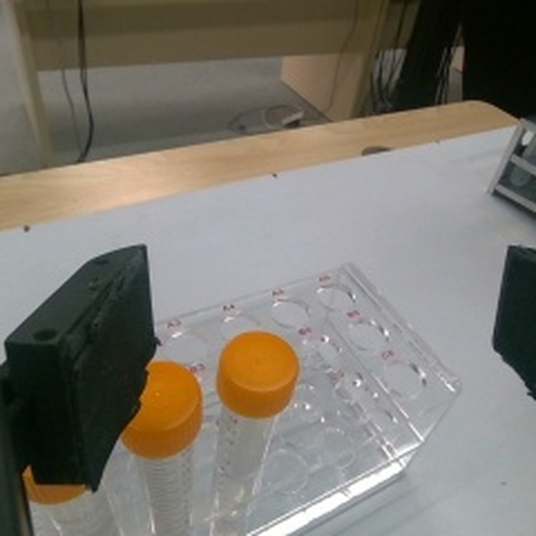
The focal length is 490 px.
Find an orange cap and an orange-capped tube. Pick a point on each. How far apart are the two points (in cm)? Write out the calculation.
Orange cap: at (255, 378), depth ≈ 12.1 cm
Orange-capped tube: at (161, 432), depth ≈ 10.9 cm
Offset across the image ≈ 2.3 cm
Depth offset = 12.1 − 10.9 = 1.2 cm
Total distance = √(offset across the image² + depth offset²) = √(2.3² + 1.2²) = 2.6 cm
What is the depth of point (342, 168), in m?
0.44
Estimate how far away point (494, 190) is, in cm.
44.1
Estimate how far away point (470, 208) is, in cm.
42.0
